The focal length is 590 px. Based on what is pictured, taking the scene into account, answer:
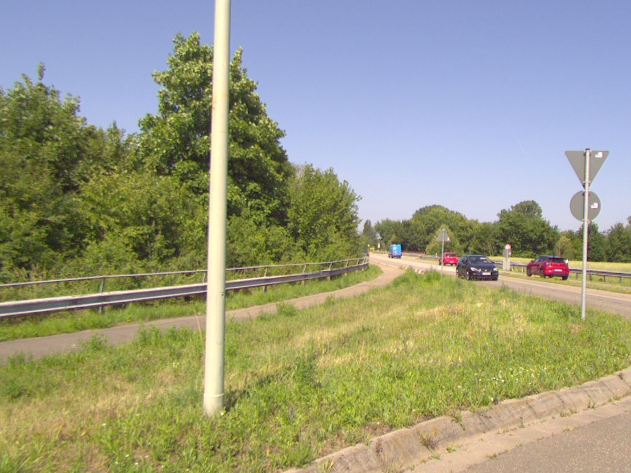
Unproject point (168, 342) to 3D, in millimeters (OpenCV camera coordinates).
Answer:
(-2629, 1839, 10805)

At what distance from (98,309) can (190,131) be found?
1549 cm

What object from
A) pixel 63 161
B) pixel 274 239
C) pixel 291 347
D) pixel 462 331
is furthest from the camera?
pixel 274 239

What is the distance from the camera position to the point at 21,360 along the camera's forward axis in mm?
8731

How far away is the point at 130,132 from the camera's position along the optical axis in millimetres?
28340

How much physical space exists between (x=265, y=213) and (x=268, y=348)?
19.0 meters

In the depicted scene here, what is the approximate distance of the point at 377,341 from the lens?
9.24 meters

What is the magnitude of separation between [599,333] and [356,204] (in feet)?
131

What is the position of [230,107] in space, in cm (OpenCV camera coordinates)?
(-69, -101, 492)

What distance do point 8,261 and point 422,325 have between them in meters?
10.1

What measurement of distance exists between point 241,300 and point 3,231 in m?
6.80

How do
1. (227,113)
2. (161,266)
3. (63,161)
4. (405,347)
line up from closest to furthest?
(227,113), (405,347), (161,266), (63,161)

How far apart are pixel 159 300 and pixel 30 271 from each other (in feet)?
10.8

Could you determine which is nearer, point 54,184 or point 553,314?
point 553,314

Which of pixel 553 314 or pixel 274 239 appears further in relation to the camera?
pixel 274 239

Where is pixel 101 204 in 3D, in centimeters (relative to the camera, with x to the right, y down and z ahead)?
(-670, -95, 1922)

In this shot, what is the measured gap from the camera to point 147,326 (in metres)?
13.6

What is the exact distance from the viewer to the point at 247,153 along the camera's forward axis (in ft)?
93.9

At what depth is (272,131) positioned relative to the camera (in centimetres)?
3026

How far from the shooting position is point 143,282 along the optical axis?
1667 cm

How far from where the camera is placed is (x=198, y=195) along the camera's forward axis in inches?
1107

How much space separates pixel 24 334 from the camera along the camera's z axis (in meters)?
12.1

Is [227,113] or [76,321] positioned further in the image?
[76,321]
